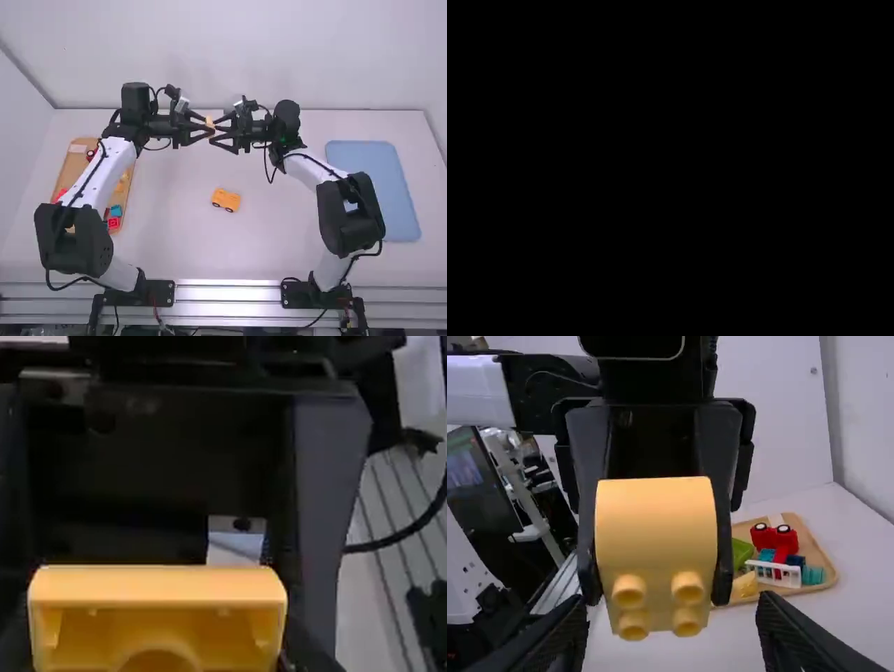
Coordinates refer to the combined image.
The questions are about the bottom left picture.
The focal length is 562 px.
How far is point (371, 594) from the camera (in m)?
0.641
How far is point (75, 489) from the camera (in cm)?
15.9
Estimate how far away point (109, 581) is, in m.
0.069
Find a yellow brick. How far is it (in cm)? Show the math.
Location: (158, 586)
Endpoints: (33, 663), (277, 663)
Apparent size = 277 - 33 = 244 px
Actual size ~ 3.1 cm
Depth = focal length * actual size / apparent size = 562 * 3.1 / 244 = 7.1 cm
